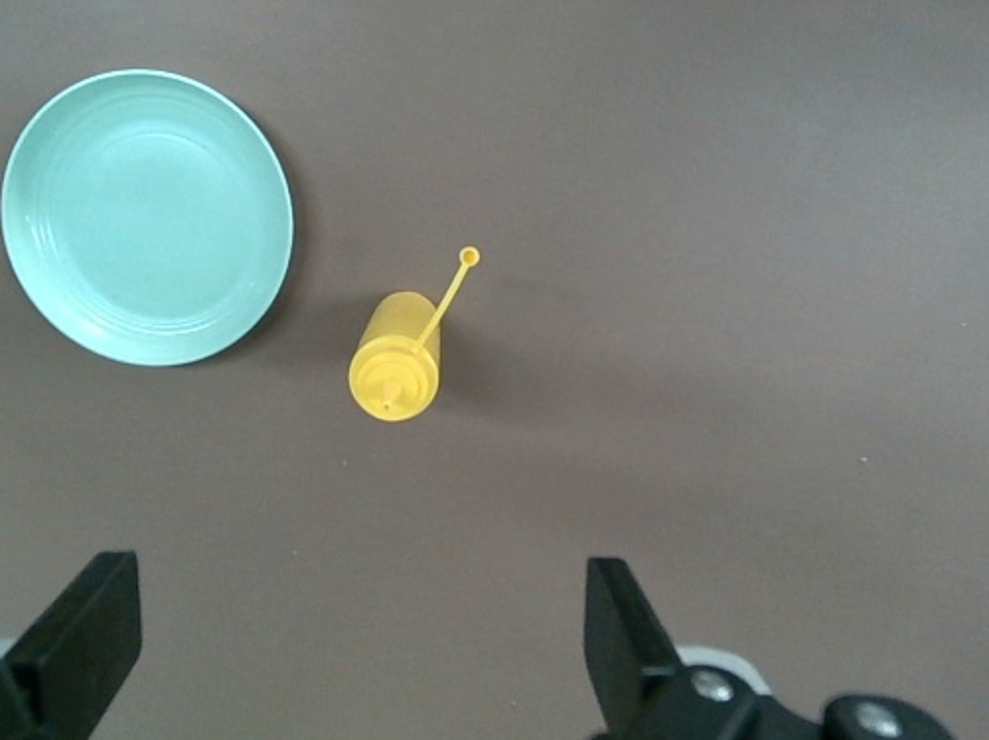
Swinging the camera right or left would put the mint green plate at (145, 192) closer to the centre of view. Which is it?
A. right B. left
B.
With columns numbered from the left edge, is the column shift that would bring the mint green plate at (145, 192) to the centre negative or positive?
A. negative B. positive
B.
